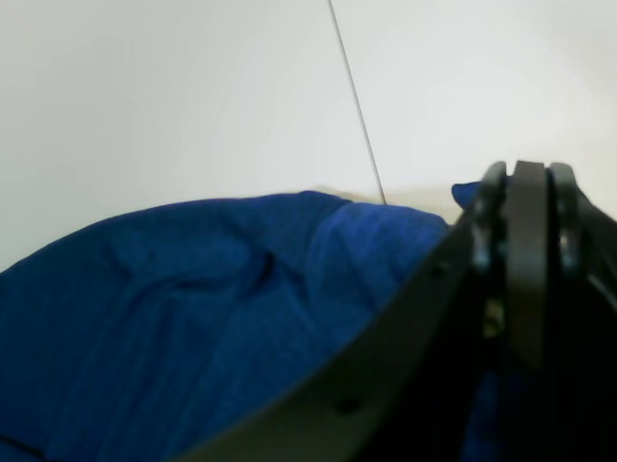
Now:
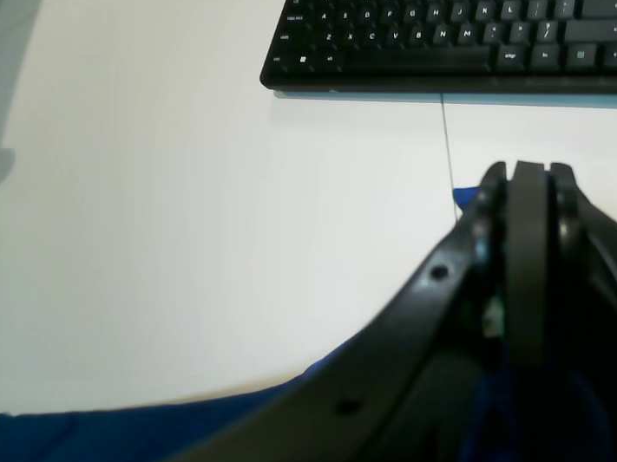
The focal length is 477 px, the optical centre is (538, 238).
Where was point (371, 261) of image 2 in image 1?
[240, 114]
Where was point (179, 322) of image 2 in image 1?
[38, 224]
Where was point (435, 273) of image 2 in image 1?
on the gripper
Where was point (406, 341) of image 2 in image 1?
on the gripper
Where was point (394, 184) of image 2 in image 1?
[247, 7]
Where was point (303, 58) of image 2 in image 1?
out of view
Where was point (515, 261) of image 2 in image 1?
on the gripper
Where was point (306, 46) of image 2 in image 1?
out of view
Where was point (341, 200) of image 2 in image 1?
[186, 41]
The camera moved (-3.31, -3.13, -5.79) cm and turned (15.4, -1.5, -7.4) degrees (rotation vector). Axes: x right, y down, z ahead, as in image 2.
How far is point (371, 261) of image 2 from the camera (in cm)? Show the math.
Same point in image 1: (240, 114)
Lens distortion: small
Corrected for the turn = (240, 114) rotated by (-15.4, 1.5, 7.4) degrees = (278, 211)
Shift in x = 278 - 371 = -93 px
Pixels from centre = 278 - 538 = -260 px
Depth = (focal length * move right - pixels from centre * move ahead) / shift = (477 * (-3.31) - (-260) * (-5.79)) / (-93) = (-1578.87 - 1505.4) / (-93) = -3084.27 / (-93) = 33.2 cm
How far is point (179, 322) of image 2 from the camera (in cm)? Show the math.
Same point in image 1: (38, 224)
Lens distortion: too large to triangulate
Depth by eye ≈ 34.5 cm
